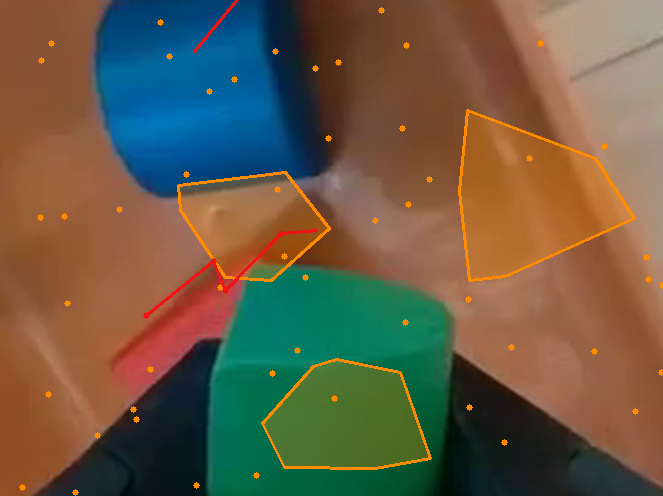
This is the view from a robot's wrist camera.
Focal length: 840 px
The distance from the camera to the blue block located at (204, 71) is thirteen centimetres.
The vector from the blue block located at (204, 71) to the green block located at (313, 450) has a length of eight centimetres.
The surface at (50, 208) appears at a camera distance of seventeen centimetres.
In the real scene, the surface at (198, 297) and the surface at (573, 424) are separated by seven centimetres, point to point.
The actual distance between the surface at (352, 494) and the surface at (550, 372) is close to nine centimetres.
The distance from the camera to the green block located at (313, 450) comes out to seven centimetres.
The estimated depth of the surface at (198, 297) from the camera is sixteen centimetres.
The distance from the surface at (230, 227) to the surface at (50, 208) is four centimetres.
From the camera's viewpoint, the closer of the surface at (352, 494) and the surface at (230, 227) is the surface at (352, 494).
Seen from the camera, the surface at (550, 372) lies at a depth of sixteen centimetres.
